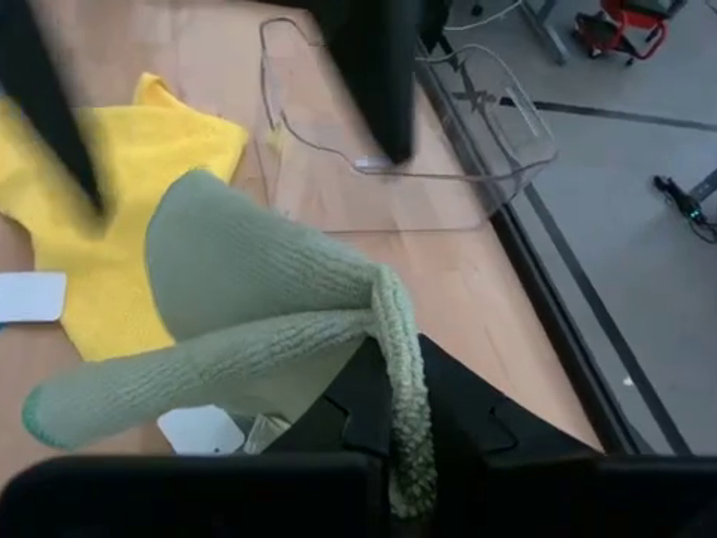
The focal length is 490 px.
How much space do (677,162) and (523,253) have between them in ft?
8.891

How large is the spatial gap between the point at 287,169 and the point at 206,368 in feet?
1.189

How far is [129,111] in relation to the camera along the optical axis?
1.303 feet

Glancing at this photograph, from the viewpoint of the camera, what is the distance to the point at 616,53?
10.464 ft

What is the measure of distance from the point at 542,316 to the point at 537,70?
8.631 feet

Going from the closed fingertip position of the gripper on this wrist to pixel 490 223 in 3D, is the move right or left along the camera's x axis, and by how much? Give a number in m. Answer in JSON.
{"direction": "right", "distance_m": 0.133}

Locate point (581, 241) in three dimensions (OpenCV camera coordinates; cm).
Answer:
(90.4, -11.1, 197.7)

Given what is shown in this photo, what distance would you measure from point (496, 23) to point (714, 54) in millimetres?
2131

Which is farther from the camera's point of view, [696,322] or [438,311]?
[696,322]

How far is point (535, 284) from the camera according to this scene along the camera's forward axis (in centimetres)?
46.3

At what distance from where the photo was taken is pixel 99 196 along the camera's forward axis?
3.91 inches

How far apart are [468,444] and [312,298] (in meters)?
0.065

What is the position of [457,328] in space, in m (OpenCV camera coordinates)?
(0.087, 0.052, 0.426)

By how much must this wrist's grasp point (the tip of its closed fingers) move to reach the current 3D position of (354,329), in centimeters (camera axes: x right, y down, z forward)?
(-0.8, -0.5, 0.1)

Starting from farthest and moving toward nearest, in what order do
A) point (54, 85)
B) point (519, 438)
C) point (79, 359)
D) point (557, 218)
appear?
point (557, 218)
point (79, 359)
point (54, 85)
point (519, 438)

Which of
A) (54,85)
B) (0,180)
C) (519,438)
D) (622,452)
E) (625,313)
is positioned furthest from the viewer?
(625,313)

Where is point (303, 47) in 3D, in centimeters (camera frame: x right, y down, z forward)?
(-6.7, -27.2, 59.1)

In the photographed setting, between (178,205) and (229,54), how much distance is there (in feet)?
1.483

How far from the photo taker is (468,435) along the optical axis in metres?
0.063

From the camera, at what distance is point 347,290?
0.373ft

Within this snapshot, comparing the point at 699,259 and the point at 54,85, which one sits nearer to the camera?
the point at 54,85

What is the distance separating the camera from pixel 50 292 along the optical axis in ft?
1.043

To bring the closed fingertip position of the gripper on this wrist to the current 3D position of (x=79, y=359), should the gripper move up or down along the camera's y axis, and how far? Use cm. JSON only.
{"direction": "down", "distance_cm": 4.0}

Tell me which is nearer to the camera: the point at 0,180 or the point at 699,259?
the point at 0,180

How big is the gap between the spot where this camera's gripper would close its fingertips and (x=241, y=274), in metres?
0.050

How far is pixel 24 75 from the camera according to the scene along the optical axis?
9.0 centimetres

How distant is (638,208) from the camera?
2245 millimetres
